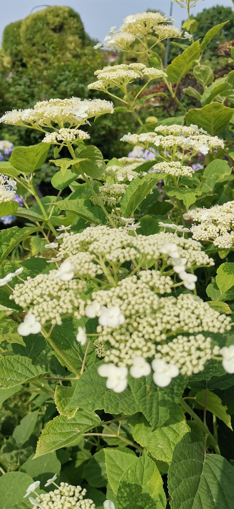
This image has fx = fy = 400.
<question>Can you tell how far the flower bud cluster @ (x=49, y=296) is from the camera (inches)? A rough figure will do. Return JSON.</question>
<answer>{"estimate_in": 12}</answer>
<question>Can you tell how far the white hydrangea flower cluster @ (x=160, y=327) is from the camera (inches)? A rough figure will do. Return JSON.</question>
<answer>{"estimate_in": 11}</answer>
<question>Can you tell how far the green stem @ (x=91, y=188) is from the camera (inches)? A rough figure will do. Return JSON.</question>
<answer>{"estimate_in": 17}</answer>
